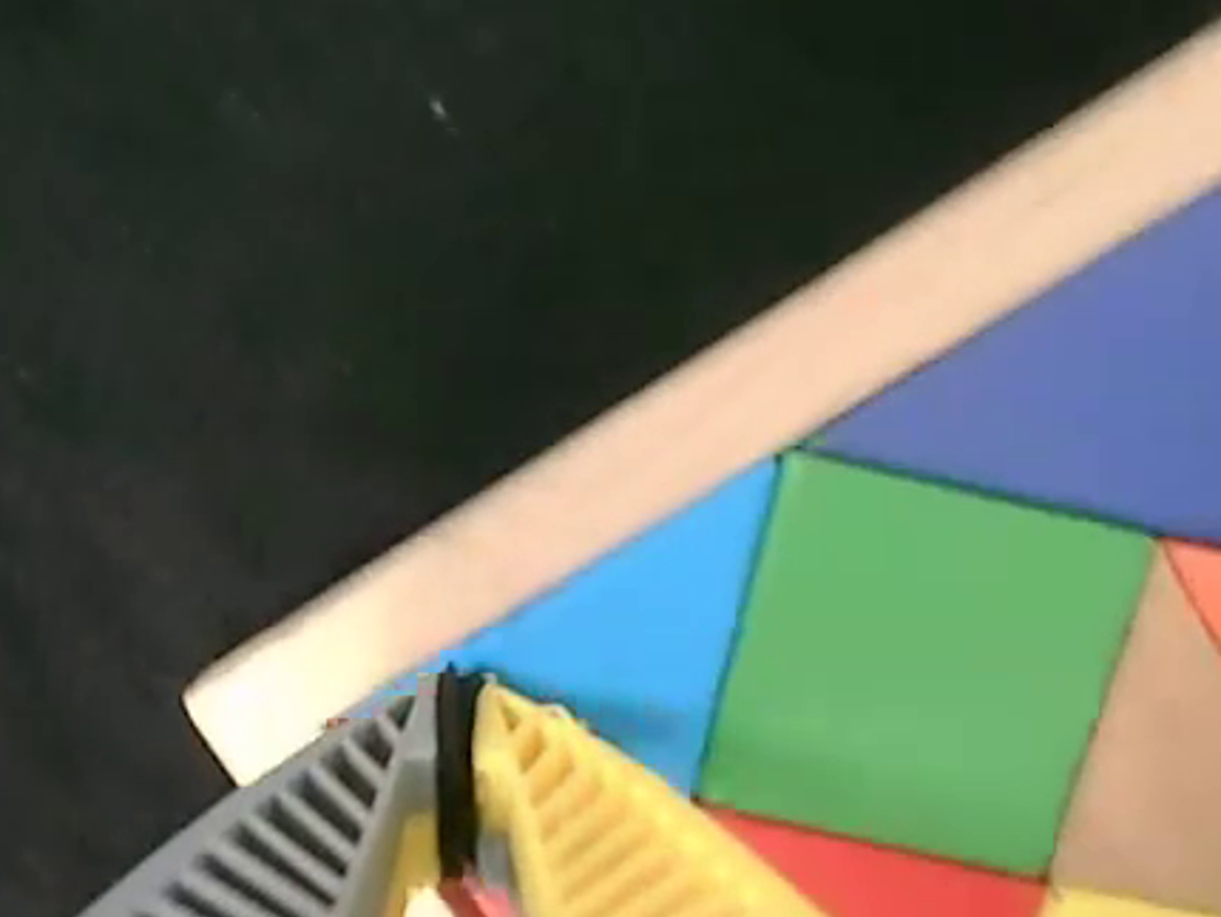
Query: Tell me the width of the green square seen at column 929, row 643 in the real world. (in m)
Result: 0.037 m.
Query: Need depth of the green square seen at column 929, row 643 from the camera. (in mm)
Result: 127 mm.
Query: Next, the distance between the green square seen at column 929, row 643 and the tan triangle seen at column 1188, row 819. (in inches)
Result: 1.3 in.
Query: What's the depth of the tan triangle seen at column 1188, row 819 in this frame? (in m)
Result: 0.132 m.
